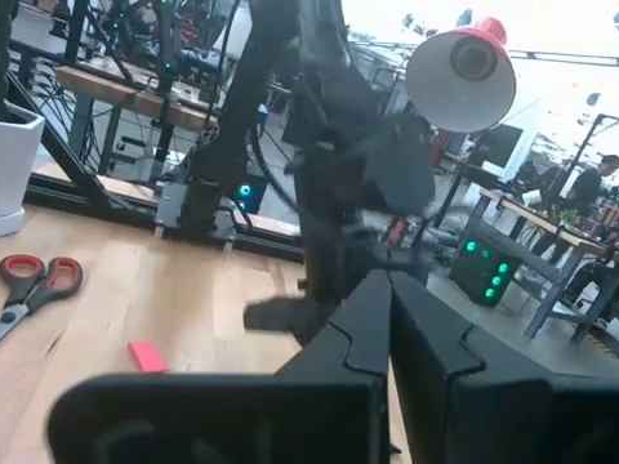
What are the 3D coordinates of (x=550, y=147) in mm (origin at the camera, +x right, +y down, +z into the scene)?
(2451, -861, 4036)

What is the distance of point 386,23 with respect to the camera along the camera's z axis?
494.1 centimetres

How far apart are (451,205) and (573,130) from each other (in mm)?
1473

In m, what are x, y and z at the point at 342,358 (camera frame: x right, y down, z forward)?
(0.005, 0.019, 0.063)

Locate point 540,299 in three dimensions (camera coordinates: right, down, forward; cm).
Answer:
(197.4, 57.8, 339.1)

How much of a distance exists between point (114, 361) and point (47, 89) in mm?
1747

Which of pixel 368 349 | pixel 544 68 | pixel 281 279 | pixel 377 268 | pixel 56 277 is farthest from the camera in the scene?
pixel 544 68

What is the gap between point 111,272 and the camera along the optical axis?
1.731 ft

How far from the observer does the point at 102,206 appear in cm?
64.1

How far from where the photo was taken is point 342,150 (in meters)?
0.320

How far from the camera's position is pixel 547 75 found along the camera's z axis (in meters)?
4.612

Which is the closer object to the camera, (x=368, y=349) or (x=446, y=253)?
(x=368, y=349)

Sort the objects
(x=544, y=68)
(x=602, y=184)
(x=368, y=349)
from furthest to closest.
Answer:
(x=544, y=68), (x=602, y=184), (x=368, y=349)

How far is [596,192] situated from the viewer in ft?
11.308

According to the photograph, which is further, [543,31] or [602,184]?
[543,31]

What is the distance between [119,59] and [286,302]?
2020 millimetres

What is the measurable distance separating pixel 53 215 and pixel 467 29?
1.922 ft

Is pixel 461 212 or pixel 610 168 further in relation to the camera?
pixel 461 212

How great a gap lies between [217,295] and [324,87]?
0.317 metres

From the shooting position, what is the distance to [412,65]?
0.473m

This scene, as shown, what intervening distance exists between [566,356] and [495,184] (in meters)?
1.753

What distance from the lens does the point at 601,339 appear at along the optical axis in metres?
3.649

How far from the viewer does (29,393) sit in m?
0.339
